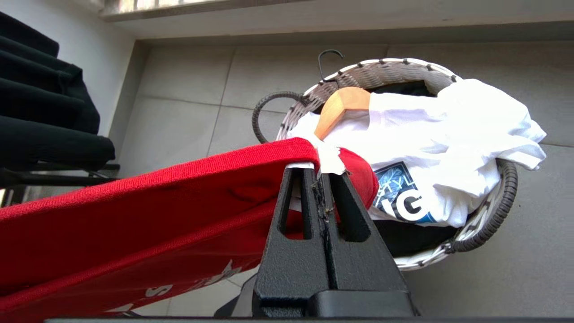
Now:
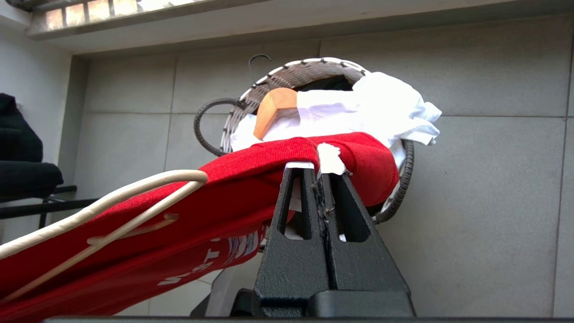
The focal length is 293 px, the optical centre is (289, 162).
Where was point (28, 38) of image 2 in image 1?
[101, 19]
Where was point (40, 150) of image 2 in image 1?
[97, 124]
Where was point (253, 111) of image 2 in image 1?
[315, 109]
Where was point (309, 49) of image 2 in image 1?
[375, 54]
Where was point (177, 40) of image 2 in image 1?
[238, 32]
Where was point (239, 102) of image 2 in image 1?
[302, 98]
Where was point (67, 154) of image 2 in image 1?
[116, 134]
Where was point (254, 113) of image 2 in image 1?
[317, 111]
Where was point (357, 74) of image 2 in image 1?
[443, 80]
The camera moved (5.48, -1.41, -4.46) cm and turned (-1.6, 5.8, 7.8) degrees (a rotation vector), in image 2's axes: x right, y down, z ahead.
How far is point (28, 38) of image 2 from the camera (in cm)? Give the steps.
In image 1: (101, 19)
Lens distortion: small
With the camera's turn undone = (101, 19) rotated by (1.6, -5.8, -7.8) degrees = (32, 29)
Shift in y = 29 - 38 = -9 px, too small to triangulate
Depth ≈ 114.1 cm
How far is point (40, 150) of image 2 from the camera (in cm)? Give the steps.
In image 1: (97, 124)
Lens distortion: small
With the camera's turn undone = (97, 124) rotated by (1.6, -5.8, -7.8) degrees = (46, 143)
Shift in y = 143 - 150 = -7 px, too small to triangulate
Depth ≈ 63.6 cm
